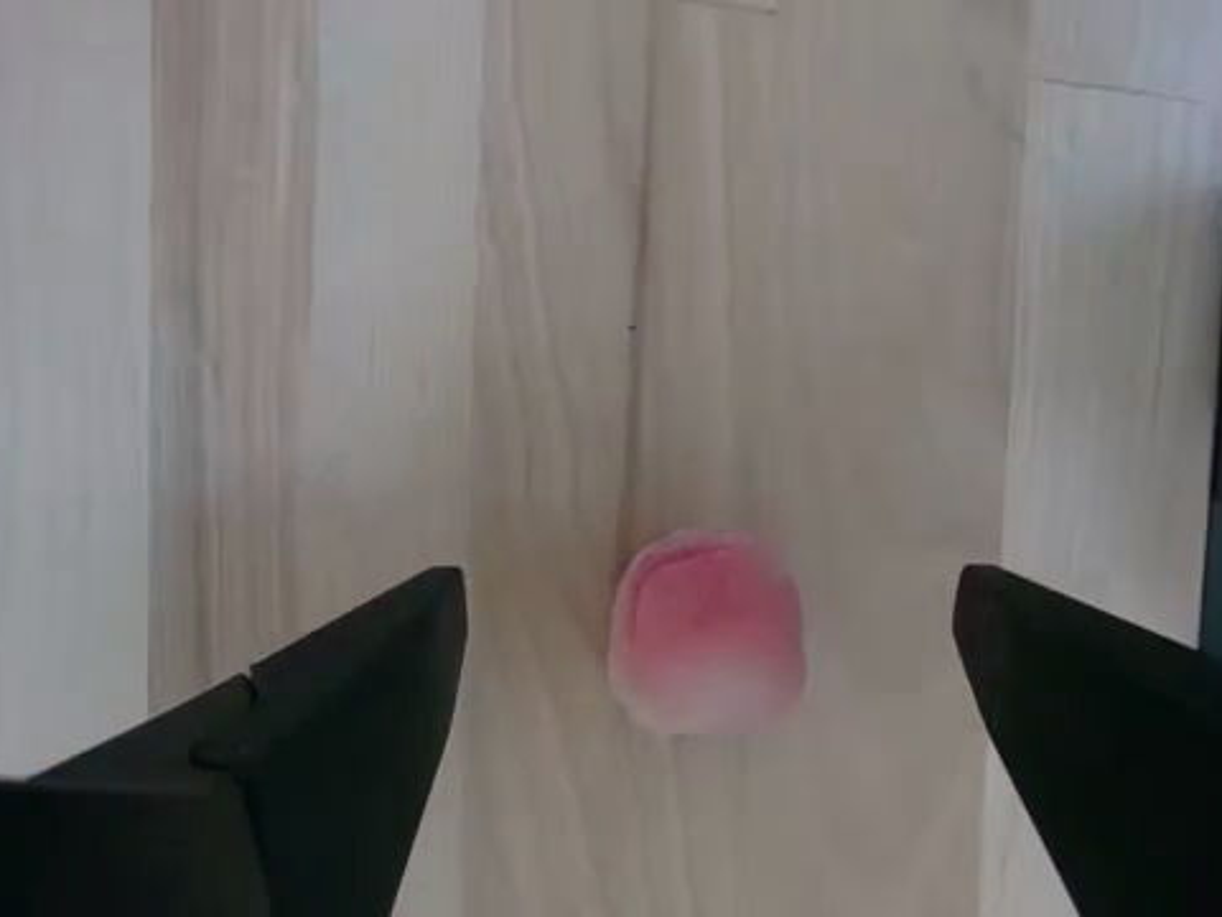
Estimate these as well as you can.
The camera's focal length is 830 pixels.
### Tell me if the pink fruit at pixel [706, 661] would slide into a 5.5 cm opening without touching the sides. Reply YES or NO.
YES

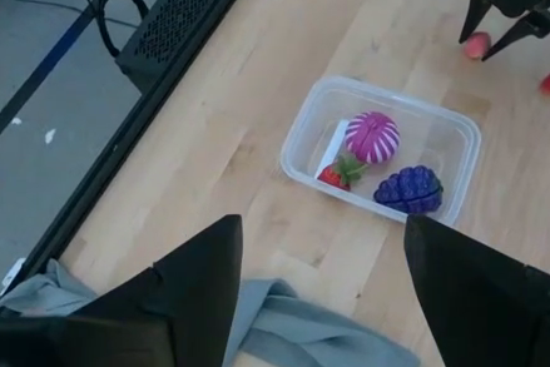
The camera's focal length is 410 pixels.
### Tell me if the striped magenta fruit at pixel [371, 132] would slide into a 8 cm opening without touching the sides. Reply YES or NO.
YES

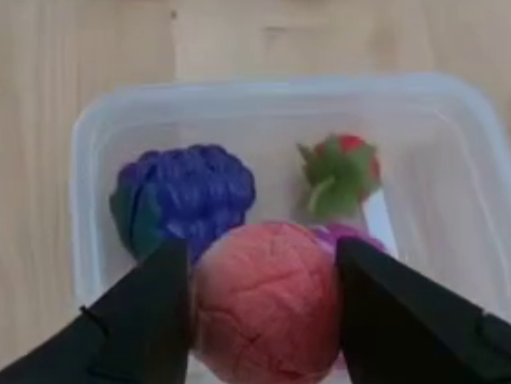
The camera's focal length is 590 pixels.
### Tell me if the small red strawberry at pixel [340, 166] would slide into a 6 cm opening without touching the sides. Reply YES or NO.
YES

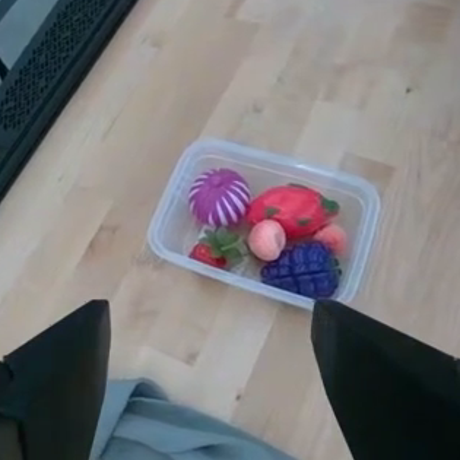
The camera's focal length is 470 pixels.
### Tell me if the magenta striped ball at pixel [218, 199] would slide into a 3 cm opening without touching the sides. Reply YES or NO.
NO

